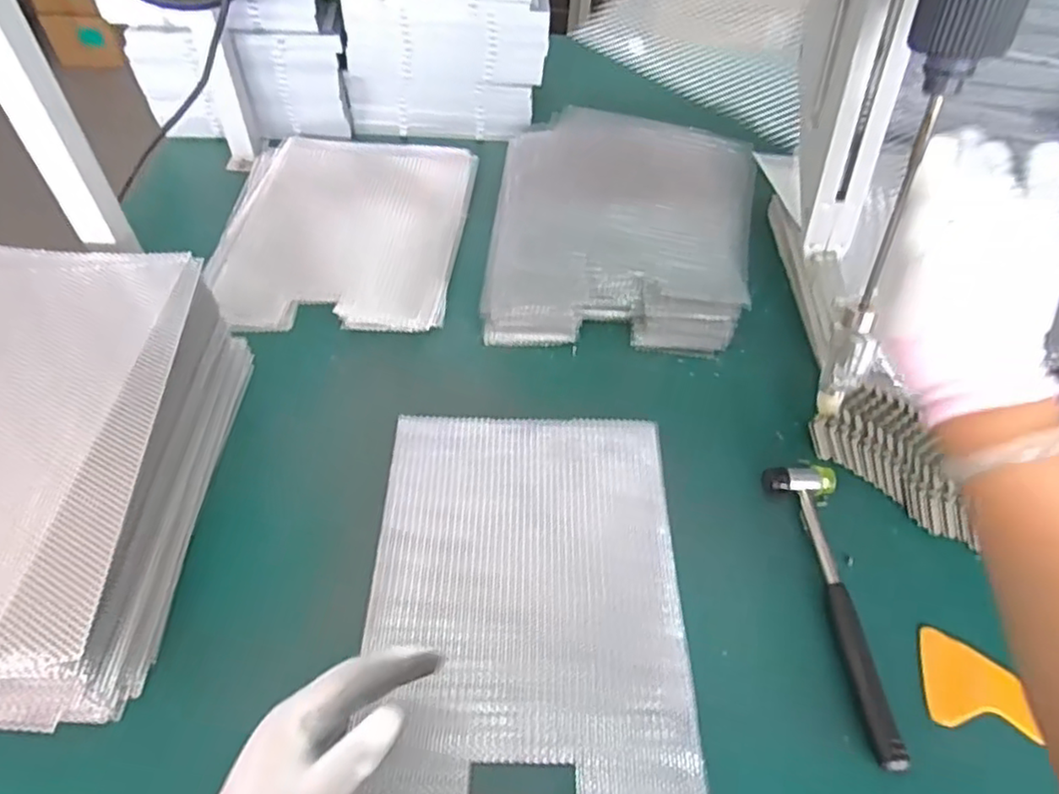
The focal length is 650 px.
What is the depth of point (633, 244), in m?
0.736
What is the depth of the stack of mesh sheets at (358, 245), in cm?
79.3
